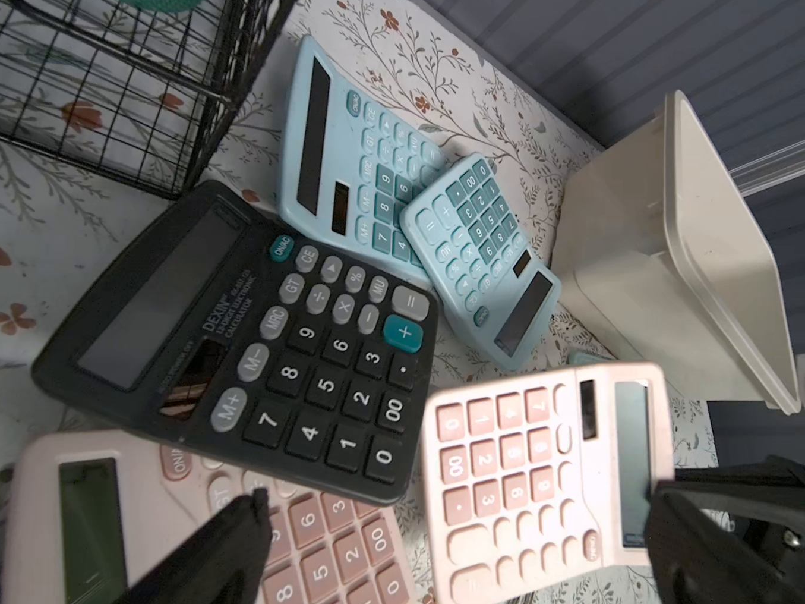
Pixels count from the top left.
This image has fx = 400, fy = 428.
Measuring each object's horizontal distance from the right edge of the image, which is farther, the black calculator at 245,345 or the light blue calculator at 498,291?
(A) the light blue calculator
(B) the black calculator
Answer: (B)
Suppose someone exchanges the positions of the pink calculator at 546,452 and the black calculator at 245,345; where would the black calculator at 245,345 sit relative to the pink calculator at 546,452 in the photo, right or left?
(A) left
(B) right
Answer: (B)
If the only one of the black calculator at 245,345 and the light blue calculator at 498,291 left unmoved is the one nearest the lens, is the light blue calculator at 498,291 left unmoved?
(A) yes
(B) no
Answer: (B)
